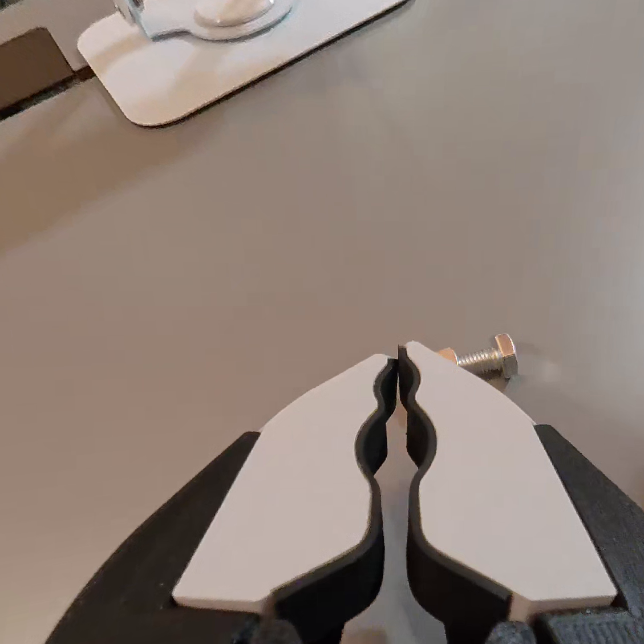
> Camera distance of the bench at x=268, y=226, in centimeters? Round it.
I'd say 26 cm.
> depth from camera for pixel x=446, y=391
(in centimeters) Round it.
10 cm or so.
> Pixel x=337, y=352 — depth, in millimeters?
Looks like 204 mm.
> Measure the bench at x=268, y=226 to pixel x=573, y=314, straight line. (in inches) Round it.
Close to 6 in.
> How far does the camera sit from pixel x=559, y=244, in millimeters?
The depth is 204 mm.
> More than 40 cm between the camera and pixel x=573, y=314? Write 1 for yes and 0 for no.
0
